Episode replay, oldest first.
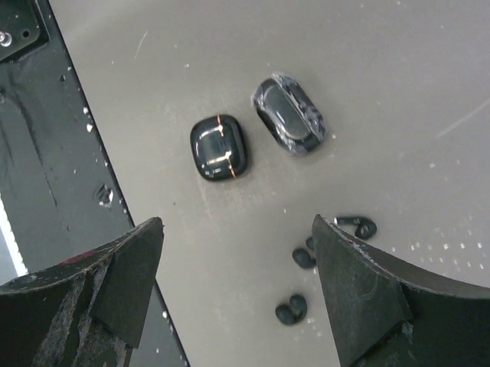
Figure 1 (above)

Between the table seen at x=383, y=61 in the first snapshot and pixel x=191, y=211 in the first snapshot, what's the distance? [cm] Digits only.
20.1

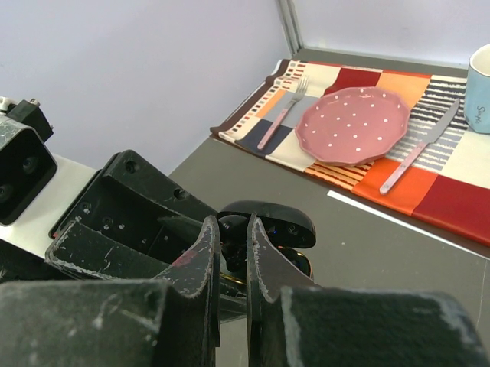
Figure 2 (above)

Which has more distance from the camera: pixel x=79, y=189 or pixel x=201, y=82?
pixel x=201, y=82

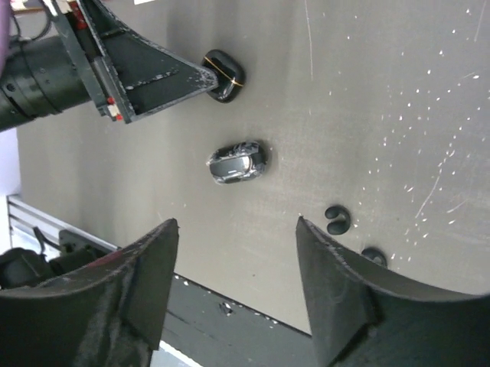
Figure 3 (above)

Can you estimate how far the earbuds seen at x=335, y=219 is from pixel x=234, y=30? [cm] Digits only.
21.9

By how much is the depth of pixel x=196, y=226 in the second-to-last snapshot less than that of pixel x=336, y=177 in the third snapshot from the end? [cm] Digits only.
6.7

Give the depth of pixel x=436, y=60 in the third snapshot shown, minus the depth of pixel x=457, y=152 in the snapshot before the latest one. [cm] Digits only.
-22.0

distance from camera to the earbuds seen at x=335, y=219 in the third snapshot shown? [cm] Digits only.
28.6

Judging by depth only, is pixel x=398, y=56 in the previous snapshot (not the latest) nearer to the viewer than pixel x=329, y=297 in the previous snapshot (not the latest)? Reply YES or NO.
NO.

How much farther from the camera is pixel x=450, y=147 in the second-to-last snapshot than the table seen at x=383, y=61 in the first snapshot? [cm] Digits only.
22.0

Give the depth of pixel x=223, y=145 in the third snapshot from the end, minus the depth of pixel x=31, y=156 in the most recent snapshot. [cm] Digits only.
-32.8

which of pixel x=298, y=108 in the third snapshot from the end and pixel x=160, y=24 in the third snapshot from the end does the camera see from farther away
pixel x=160, y=24 in the third snapshot from the end

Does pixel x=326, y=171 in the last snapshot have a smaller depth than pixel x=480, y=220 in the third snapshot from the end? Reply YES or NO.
NO.

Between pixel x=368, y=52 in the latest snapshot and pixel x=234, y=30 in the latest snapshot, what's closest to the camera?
pixel x=368, y=52 in the latest snapshot

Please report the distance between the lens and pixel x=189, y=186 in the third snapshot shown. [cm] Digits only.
37.6

